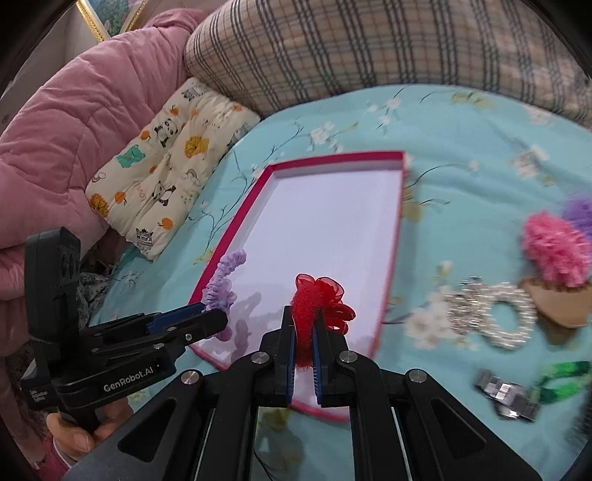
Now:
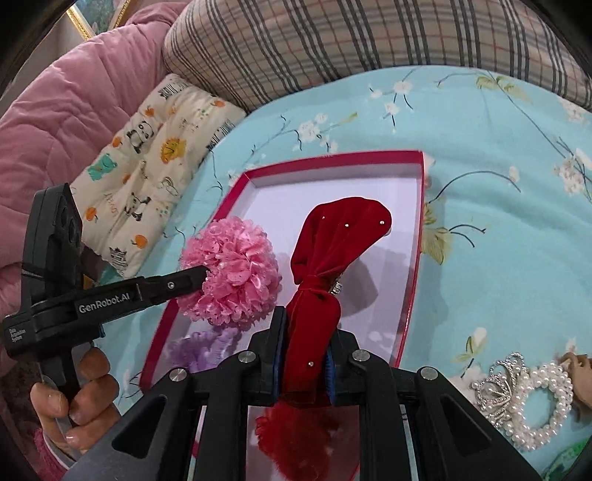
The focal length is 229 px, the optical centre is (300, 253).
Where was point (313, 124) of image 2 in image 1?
[323, 130]
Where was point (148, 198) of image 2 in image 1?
[173, 187]
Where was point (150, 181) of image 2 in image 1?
[174, 172]
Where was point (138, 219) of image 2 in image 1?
[164, 204]
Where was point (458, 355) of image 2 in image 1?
[431, 277]
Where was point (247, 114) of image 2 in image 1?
[261, 118]
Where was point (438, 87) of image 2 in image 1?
[421, 103]
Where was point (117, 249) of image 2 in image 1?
[143, 230]
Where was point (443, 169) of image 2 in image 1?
[420, 164]
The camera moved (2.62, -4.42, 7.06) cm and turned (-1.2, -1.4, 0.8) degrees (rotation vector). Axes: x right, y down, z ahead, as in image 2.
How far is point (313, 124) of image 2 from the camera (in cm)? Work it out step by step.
In image 1: (323, 130)
Lens distortion: too large to triangulate
Estimated depth ~ 26.9 cm
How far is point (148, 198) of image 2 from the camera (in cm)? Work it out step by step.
In image 1: (173, 187)
Lens distortion: too large to triangulate
Estimated depth ~ 36.5 cm
